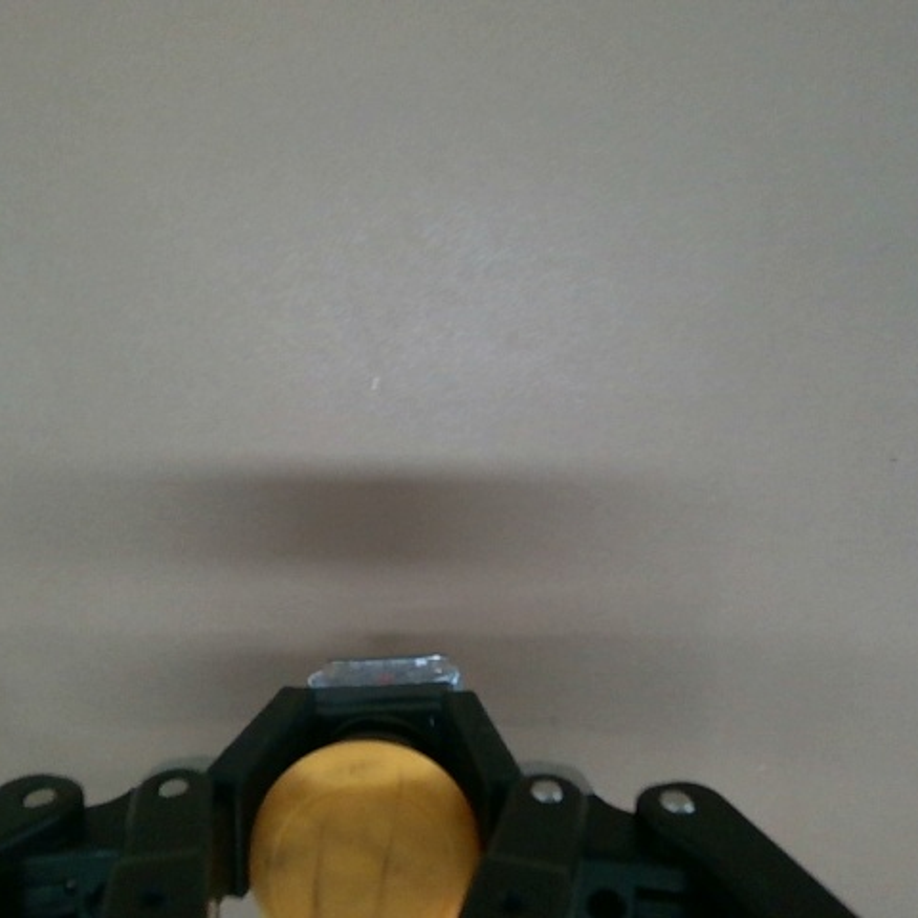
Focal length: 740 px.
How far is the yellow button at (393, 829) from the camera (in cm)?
12.7
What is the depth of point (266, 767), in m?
0.14
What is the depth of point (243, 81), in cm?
22.9
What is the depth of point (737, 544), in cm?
24.3
